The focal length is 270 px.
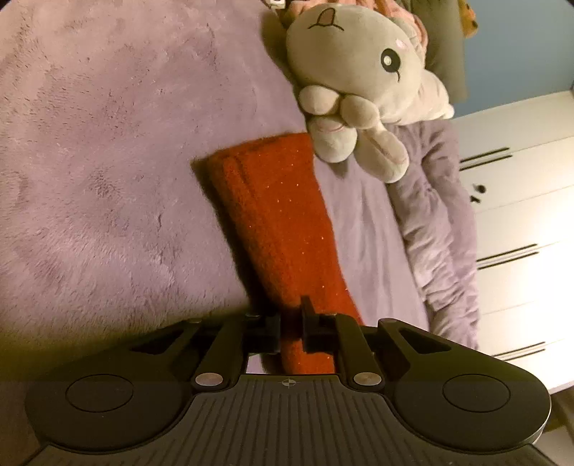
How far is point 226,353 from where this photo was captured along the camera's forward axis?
0.235ft

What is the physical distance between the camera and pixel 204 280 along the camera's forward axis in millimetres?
113

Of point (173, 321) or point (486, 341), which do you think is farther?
point (486, 341)

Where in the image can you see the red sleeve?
(280, 215)

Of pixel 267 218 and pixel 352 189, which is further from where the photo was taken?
pixel 352 189

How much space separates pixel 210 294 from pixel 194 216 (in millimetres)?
35

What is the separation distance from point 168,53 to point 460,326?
95.5 cm

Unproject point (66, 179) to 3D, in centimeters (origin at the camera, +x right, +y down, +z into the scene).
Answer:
(-7.4, -1.9, 6.6)

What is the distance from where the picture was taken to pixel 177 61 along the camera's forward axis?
11.3cm

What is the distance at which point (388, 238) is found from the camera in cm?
44.8

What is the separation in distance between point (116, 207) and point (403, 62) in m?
0.254

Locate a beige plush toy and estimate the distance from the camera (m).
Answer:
(359, 82), 0.203 m

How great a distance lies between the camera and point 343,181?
0.971 ft

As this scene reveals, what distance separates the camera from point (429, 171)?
92.2 cm

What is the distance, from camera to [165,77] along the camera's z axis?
0.107 meters

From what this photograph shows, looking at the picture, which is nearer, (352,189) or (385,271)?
(352,189)

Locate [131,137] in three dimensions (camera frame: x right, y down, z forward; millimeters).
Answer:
(-63, -40, 90)

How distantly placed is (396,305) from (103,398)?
0.441 m

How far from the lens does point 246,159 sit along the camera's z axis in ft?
0.429
